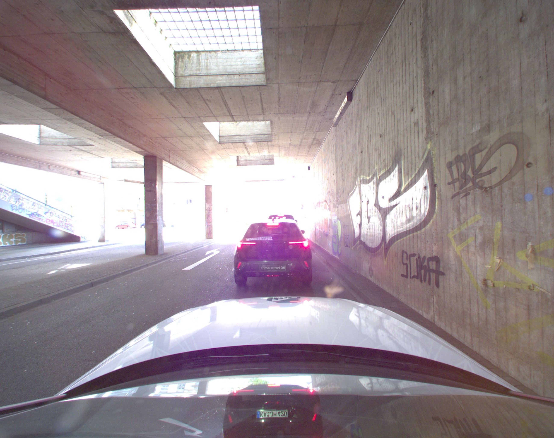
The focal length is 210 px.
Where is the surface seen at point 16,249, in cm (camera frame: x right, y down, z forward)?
(-1475, 177, 1158)

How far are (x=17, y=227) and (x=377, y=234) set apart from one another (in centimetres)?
2093

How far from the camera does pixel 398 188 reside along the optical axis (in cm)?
358

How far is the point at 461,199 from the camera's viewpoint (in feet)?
7.66

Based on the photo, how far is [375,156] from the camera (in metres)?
4.40

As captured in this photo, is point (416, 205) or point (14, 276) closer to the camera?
point (416, 205)

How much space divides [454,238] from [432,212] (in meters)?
0.45

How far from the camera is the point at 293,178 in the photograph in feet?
54.5

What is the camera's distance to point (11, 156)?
1025 cm

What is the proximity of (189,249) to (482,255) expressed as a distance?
35.1 feet

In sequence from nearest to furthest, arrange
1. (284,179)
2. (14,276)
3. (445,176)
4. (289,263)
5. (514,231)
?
(514,231) < (445,176) < (289,263) < (14,276) < (284,179)

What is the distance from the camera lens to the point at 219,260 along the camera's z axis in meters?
7.84

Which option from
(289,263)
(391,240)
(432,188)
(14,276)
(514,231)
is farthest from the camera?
(14,276)

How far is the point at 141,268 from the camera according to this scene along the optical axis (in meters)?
6.56

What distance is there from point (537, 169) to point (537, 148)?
168 mm

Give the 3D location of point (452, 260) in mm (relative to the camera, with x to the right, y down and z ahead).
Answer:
(2044, 502, 2470)

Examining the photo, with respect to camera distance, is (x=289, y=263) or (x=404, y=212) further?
(x=289, y=263)

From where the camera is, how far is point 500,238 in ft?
6.33

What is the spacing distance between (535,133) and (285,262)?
365cm

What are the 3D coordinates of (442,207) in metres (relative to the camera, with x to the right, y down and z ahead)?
(2.04, -0.13, 2.62)

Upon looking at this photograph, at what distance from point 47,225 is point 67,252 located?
416 centimetres

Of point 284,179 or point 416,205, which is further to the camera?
point 284,179

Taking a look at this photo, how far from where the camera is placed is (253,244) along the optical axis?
454cm
